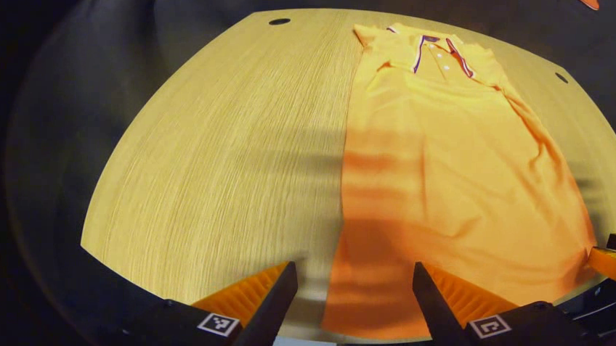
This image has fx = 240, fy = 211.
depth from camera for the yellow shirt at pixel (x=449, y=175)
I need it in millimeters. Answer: 193mm
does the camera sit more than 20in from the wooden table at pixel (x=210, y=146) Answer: No
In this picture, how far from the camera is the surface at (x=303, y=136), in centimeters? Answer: 24cm
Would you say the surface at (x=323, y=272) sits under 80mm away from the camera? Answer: No
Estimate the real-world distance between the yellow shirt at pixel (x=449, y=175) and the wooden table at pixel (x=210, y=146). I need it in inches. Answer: 10in
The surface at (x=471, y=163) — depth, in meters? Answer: 0.20m
